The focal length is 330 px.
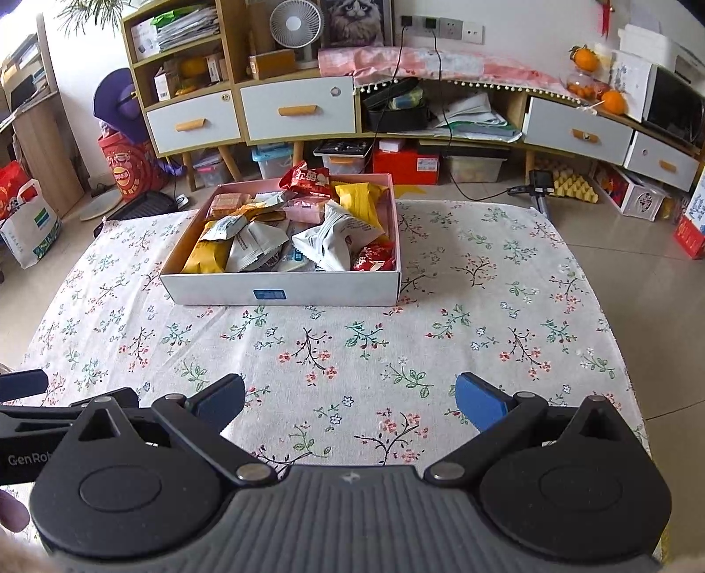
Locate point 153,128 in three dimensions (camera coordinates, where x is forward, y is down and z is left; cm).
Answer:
(92.5, -62.6, 71.7)

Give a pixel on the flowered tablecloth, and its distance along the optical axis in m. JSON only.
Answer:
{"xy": [485, 309], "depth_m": 0.313}

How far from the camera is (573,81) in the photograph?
0.82 metres

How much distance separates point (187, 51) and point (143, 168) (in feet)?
1.76

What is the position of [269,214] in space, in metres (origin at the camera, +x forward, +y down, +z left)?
(0.353, -0.096, 0.090)

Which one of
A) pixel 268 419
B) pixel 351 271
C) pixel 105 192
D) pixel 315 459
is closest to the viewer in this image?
pixel 315 459

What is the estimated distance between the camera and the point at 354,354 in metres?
0.29

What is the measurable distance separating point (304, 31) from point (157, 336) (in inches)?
40.11

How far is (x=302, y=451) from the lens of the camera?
0.23 meters

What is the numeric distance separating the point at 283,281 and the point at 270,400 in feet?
0.36

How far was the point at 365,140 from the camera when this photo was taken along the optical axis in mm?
1018

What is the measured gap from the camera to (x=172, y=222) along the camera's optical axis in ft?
1.51

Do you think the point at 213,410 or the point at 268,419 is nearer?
the point at 213,410

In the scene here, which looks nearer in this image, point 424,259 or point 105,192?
point 424,259

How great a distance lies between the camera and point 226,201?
0.39m

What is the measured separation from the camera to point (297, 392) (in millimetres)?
264

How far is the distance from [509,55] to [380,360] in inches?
50.57

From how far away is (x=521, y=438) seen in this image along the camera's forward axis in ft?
0.22
